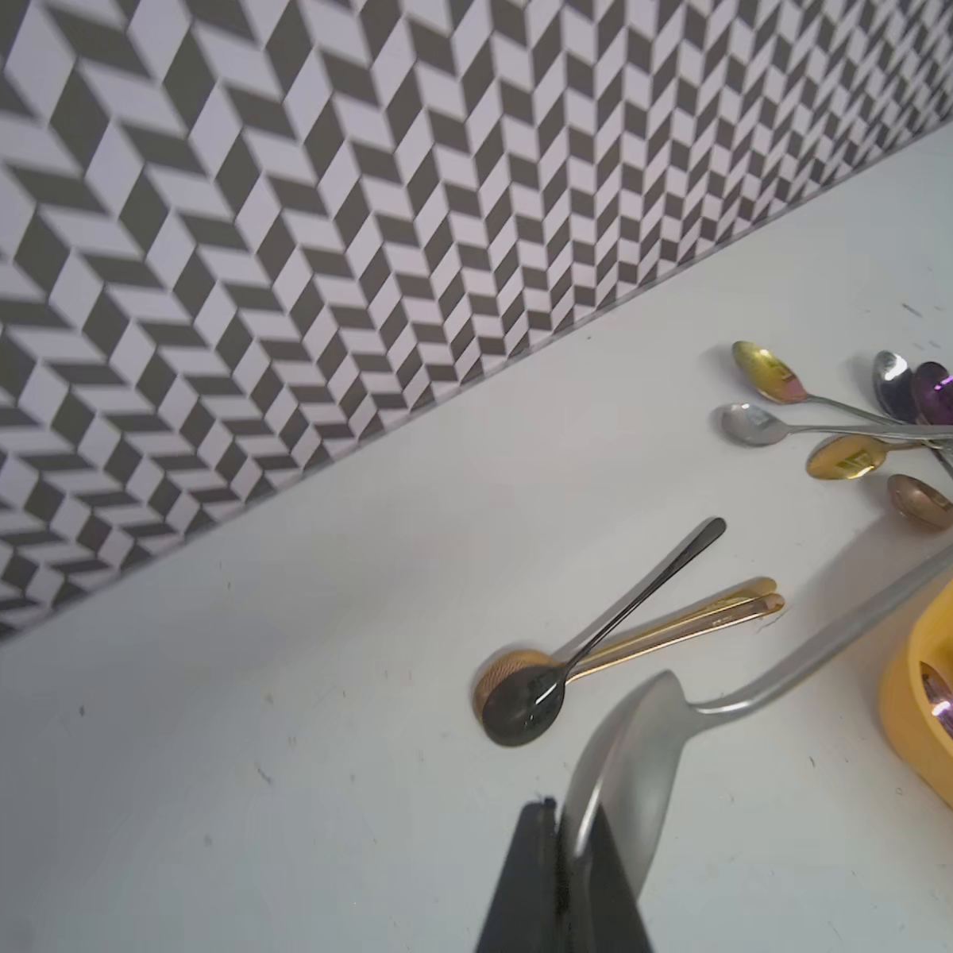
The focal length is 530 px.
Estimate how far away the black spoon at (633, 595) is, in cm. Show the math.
Real size ≈ 20.8 cm
Endpoints: (490, 738), (711, 518)
Apparent size = √((711 - 490)² + (738 - 518)²) = 312 px
Depth = focal length · real size / apparent size = 530 · 20.8 / 312 = 35.3 cm
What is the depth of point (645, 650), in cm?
34.3
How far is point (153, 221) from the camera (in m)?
0.279
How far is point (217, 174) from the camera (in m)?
0.280
